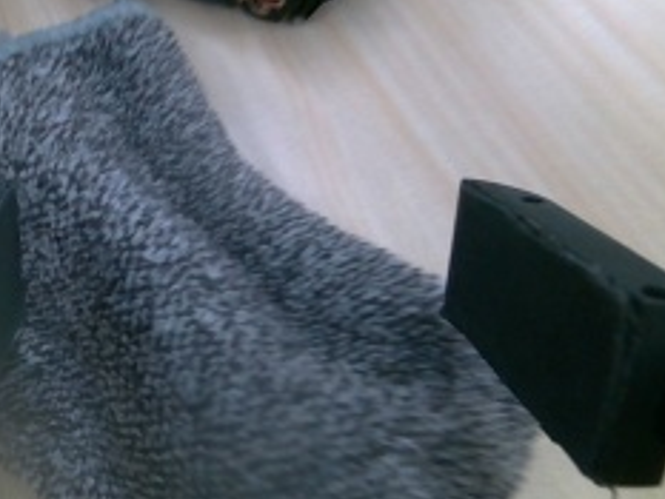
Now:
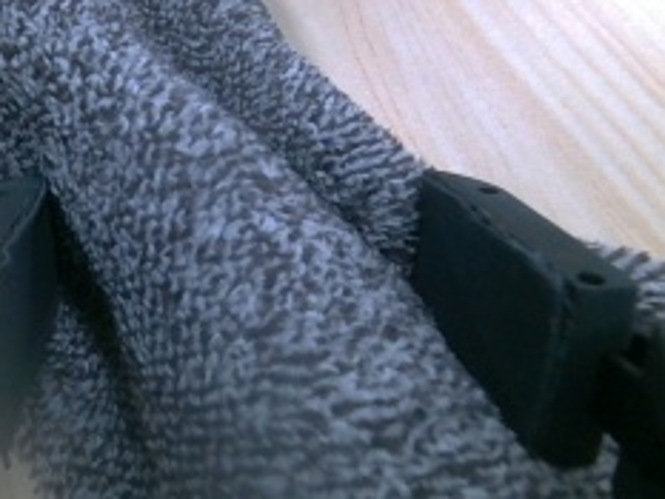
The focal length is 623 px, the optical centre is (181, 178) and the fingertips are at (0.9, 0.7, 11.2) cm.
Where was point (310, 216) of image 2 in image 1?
[243, 307]
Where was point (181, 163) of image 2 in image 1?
[146, 269]
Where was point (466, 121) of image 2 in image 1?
[396, 206]
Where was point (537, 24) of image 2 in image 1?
[456, 118]
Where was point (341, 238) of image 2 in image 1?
[266, 322]
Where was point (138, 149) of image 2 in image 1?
[116, 255]
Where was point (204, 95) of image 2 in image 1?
[168, 211]
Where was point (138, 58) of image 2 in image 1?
[120, 180]
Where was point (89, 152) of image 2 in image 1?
[79, 253]
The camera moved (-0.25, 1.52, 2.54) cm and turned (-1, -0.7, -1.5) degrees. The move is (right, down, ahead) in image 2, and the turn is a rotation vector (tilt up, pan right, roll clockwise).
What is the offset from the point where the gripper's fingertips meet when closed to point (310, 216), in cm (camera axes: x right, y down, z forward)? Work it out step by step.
In image 1: (243, 307)
Lens distortion: small
With the camera's turn undone = (243, 307) rotated by (1, 0.7, 1.5) degrees = (247, 298)
Parallax in y = 298 - 216 = 82 px
Pixels from centre = 298 - 178 = 120 px
Depth = (focal length * move down - pixels from centre * move ahead) / parallax = (623 * 1.52 - 120 * 2.54) / 82 = (946.96 - 304.8) / 82 = 642.16 / 82 = 7.8 cm
Right of the camera = (x - centre x) * depth / focal length = (310 - 181) * 7.8 / 623 = 1.6 cm
Down from the camera = (y - centre y) * depth / focal length = (216 - 178) * 7.8 / 623 = 0.5 cm
From the fingertips = (right, down, depth) - fingertips = (1.6, 0.5, 7.8) - (0.9, 0.7, 11.2) = (0.7, -0.2, -3.4) cm
Between the fingers? maybe
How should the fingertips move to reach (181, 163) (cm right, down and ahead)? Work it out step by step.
In image 1: (146, 269)
Lens distortion: small
With the camera's turn undone = (146, 269) rotated by (1, 0.7, 1.5) degrees = (151, 257)
Parallax in y = 257 - 163 = 94 px
Pixels from centre = 257 - 178 = 79 px
Depth = (focal length * move down - pixels from centre * move ahead) / parallax = (623 * 1.52 - 79 * 2.54) / 94 = (946.96 - 200.66) / 94 = 746.3 / 94 = 7.9 cm
Right of the camera = (x - centre x) * depth / focal length = (181 - 181) * 7.9 / 623 = 0.0 cm
Down from the camera = (y - centre y) * depth / focal length = (163 - 178) * 7.9 / 623 = -0.2 cm
From the fingertips = (right, down, depth) - fingertips = (0.0, -0.2, 7.9) - (0.9, 0.7, 11.2) = (-0.9, -0.9, -3.3) cm
Between the fingers? no
